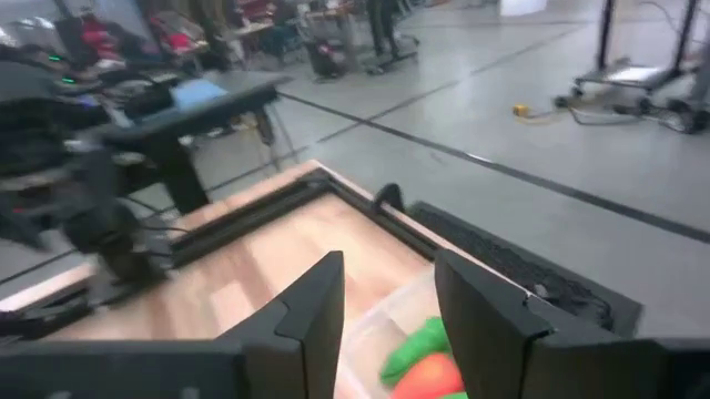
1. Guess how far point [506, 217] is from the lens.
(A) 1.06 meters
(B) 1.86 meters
B
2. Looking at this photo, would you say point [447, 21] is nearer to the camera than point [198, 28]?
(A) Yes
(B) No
B
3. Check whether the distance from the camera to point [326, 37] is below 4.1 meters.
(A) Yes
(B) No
B
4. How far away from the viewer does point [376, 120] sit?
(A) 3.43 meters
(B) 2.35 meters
A
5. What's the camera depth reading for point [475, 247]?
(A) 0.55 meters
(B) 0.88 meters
B
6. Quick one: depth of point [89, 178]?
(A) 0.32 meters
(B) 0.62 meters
A
